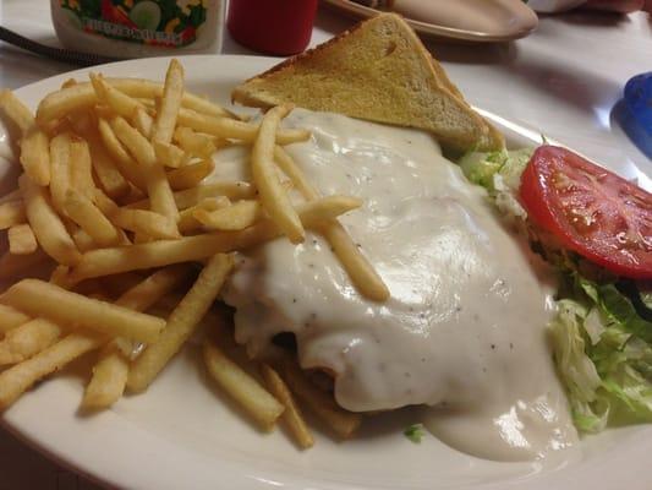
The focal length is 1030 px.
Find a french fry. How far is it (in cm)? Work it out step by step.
Position in the image: (202, 243)
Endpoints: (72, 272), (359, 203)
Apparent size = √((359 − 72)² + (272 − 203)²) = 295 px
True size ≈ 10.9 cm
Depth = focal length × true size / apparent size = 1030 × 10.9 / 295 = 38.1 cm
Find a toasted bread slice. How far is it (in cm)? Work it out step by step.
Position in the image: (376, 85)
Endpoints: (236, 87), (500, 136)
Apparent size = √((500 − 236)² + (136 − 87)²) = 269 px
True size ≈ 13.1 cm
Depth = focal length × true size / apparent size = 1030 × 13.1 / 269 = 50.2 cm
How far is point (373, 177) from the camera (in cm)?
44.2
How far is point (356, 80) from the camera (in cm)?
50.3
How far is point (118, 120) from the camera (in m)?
0.402
